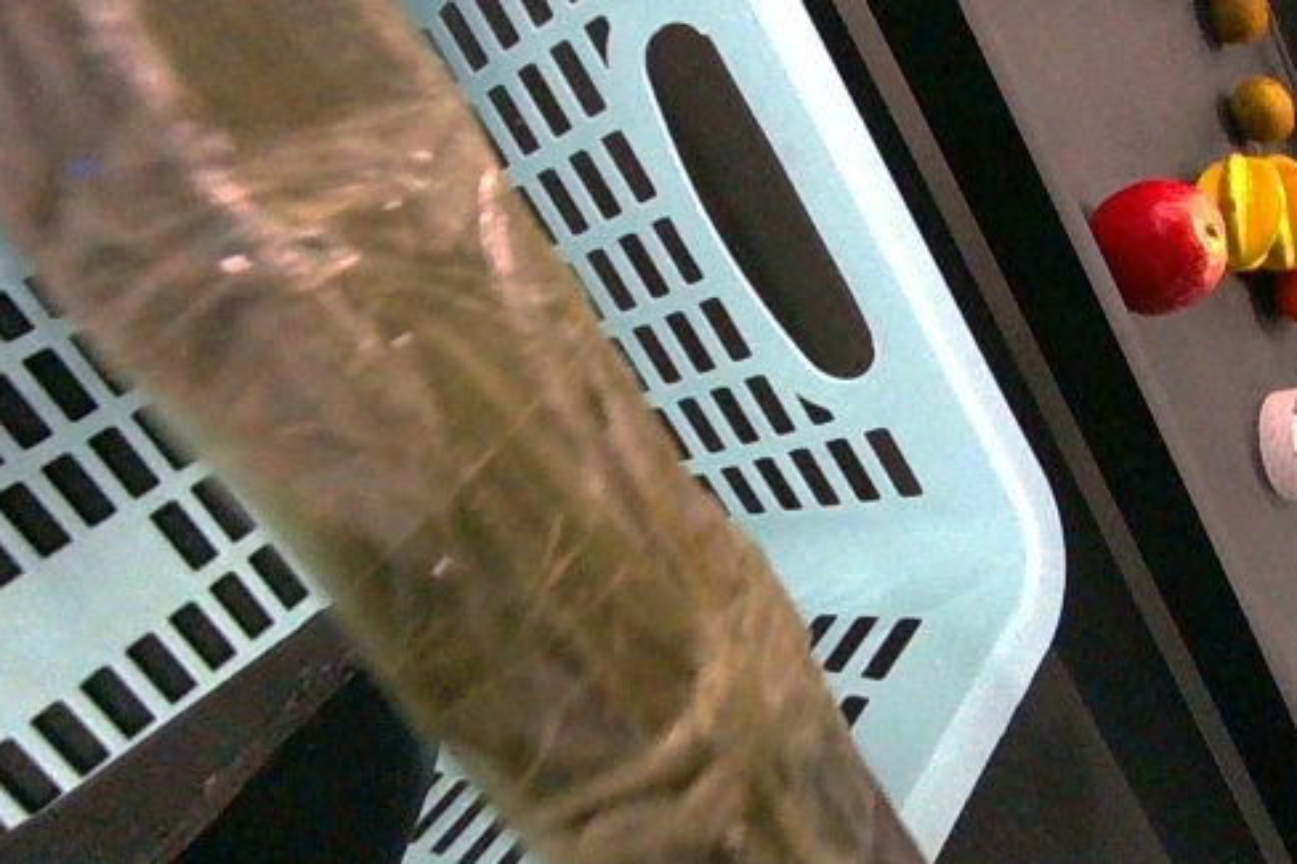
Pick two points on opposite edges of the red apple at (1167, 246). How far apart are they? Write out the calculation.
True span ≈ 9.0 cm
Opposite edges: (1139, 185), (1193, 300)
Span in the image = sqrt((1193 - 1139)^2 + (300 - 185)^2) = 127 px
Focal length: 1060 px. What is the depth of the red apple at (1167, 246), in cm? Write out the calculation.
Distance from the camera = focal length * true span / span in the image = 1060 * 9.0 / 127 = 75.1 cm
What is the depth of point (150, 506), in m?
0.32
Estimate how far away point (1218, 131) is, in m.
1.01
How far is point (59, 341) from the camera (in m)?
0.31
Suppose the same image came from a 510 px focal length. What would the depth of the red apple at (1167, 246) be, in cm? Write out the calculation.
Distance from the camera = focal length * true span / span in the image = 510 * 9.0 / 127 = 36.1 cm
